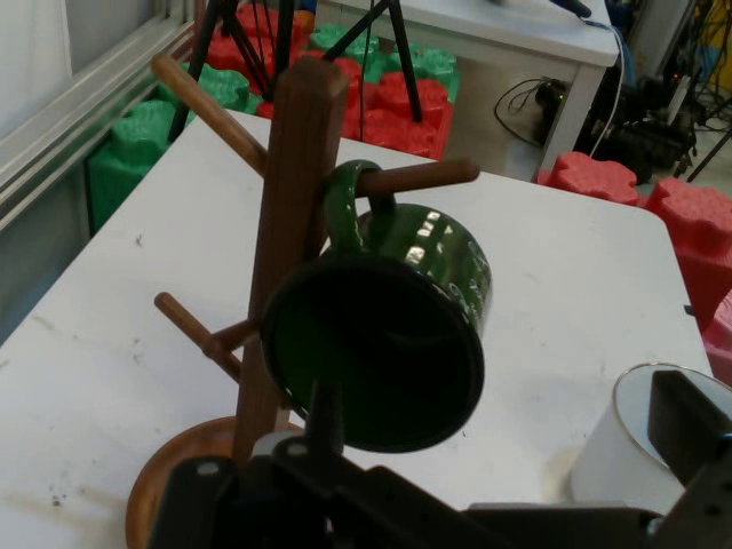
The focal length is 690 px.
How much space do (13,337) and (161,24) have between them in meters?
0.77

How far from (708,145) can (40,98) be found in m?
2.33

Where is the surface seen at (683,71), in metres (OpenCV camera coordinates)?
(0.973, -0.624, 2.147)

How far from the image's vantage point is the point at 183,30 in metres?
1.18

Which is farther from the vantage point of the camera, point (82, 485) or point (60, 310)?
point (60, 310)

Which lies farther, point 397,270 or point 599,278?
point 599,278

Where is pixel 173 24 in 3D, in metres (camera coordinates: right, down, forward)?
(-0.326, -0.422, 1.179)

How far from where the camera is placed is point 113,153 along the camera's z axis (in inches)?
38.16

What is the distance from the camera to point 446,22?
1.32 metres

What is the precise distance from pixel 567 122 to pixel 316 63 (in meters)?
1.25

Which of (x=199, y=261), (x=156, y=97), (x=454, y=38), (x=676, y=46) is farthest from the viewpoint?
(x=676, y=46)

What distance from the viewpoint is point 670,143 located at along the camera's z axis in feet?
6.78

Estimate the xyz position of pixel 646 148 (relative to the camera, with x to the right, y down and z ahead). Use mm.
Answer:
(829, -374, 2065)

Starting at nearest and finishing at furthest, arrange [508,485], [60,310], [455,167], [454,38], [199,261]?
1. [455,167]
2. [508,485]
3. [60,310]
4. [199,261]
5. [454,38]

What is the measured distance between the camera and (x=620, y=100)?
2.12 metres

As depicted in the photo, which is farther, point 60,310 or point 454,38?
point 454,38

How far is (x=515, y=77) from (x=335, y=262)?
8.657ft

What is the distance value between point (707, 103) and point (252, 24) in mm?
2060

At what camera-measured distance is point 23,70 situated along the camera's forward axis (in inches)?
33.57

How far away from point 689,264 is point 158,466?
0.82 m

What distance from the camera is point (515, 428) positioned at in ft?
1.85

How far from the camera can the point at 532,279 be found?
0.73 meters

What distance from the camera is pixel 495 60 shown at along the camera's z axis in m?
1.35
